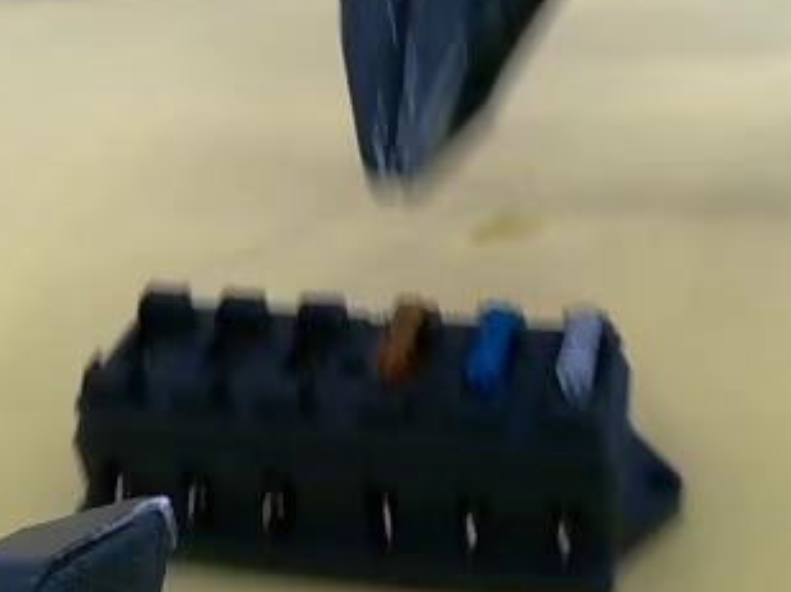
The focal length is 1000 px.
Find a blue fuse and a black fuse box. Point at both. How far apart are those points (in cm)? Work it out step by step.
Blue fuse: at (501, 325), depth ≈ 17.2 cm
Black fuse box: at (307, 463), depth ≈ 16.3 cm
Offset across the image ≈ 4.0 cm
Depth offset = 17.2 - 16.3 = 0.9 cm
Distance = √(offset across the image² + depth offset²) = √(4.0² + 0.9²) = 4.1 cm
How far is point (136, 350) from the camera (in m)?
0.180
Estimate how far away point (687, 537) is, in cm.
17.8
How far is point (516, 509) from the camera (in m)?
0.160
